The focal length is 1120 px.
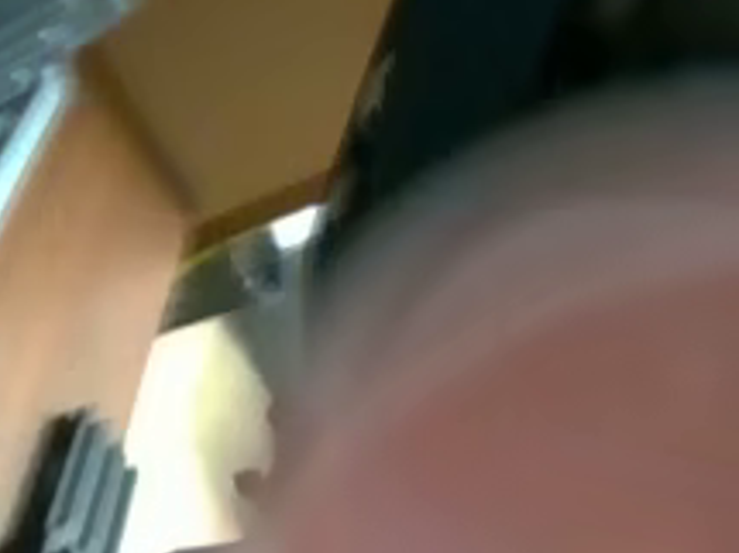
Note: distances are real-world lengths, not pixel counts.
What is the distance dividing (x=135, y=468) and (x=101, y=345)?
0.106 m

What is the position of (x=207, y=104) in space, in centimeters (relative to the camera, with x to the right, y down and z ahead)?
(-13.3, -13.9, 93.2)

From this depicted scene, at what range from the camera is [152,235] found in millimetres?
859

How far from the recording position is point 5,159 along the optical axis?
622 mm

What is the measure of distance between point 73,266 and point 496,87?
62.1cm

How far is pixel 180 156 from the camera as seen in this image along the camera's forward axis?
955 millimetres

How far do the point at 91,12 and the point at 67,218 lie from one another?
5.35 inches

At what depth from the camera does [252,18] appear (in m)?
0.898

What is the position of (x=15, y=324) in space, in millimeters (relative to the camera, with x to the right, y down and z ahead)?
(-208, 29, 652)

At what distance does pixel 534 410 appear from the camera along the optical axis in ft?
0.342

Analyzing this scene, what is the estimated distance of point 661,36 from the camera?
0.527 feet

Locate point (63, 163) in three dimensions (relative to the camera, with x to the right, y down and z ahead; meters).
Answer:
(-0.211, -0.077, 0.776)

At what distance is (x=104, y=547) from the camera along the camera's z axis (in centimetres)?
59.9

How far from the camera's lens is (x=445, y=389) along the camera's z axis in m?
0.104

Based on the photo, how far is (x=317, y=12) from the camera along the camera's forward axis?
89.7cm
